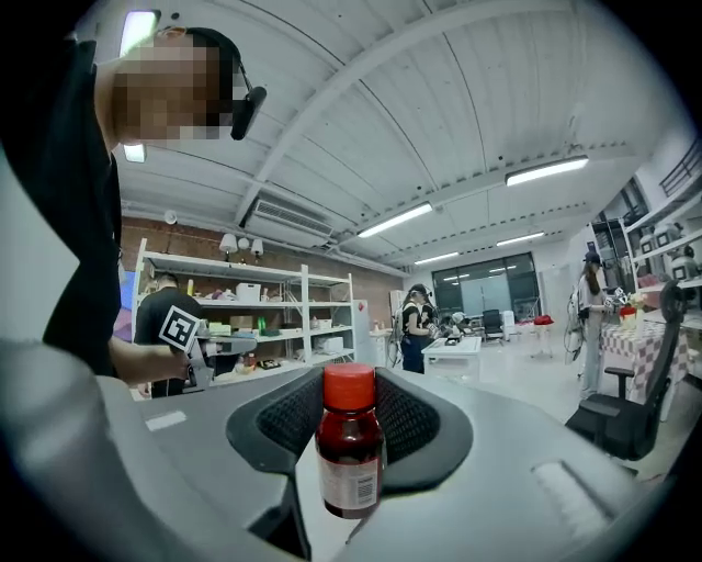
Q1. Depth estimate for the spot at pixel (x=375, y=282), please. Round it.
A1. about 4.8 m

Q2. If I'm looking through this camera, how far away is the spot at pixel (x=476, y=229)? Round it.
A2. about 3.2 m

Q3. Which is closer: the spot at pixel (x=389, y=195), the spot at pixel (x=421, y=156)?
A3. the spot at pixel (x=421, y=156)

Q4. What distance is the spot at pixel (x=353, y=187) from the camera at? Round it.
A4. about 2.0 m

Q5. checking depth order, the spot at pixel (x=329, y=326) or the spot at pixel (x=235, y=287) nearer the camera?
A5. the spot at pixel (x=235, y=287)

